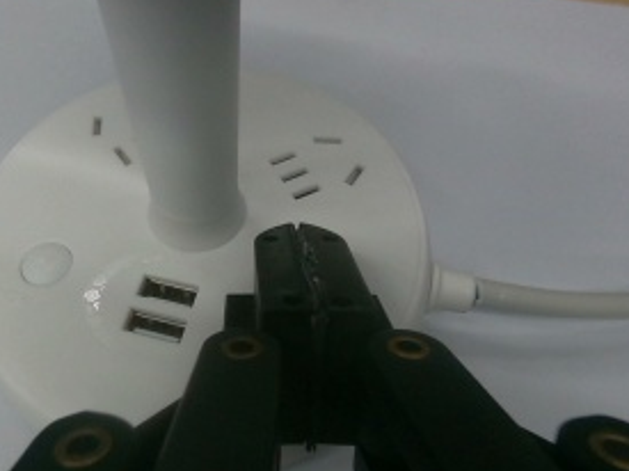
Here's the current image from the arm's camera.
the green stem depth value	not visible
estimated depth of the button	0.11 m
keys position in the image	no keys in this image
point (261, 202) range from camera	0.13 m
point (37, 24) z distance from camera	0.20 m
